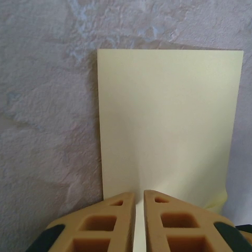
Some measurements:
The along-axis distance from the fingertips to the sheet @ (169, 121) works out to 0.7 inches.
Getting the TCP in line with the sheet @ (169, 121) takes 0.6 inches to the right and 1.3 inches up.
